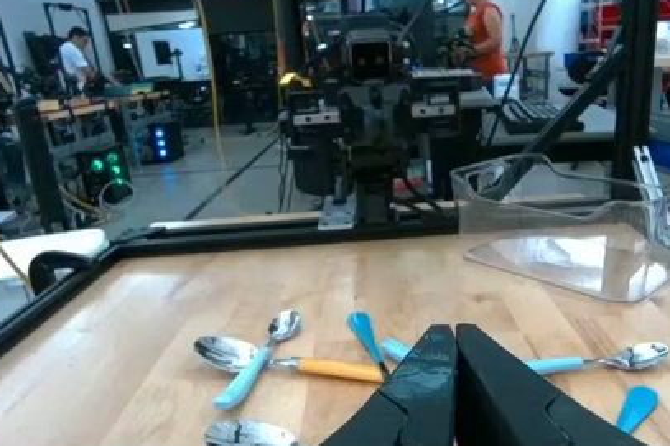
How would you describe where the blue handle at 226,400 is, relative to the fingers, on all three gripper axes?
left: 14.2 cm / down: 17.8 cm / forward: 24.3 cm

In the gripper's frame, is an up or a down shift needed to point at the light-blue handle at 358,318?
down

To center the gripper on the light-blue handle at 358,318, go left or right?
left

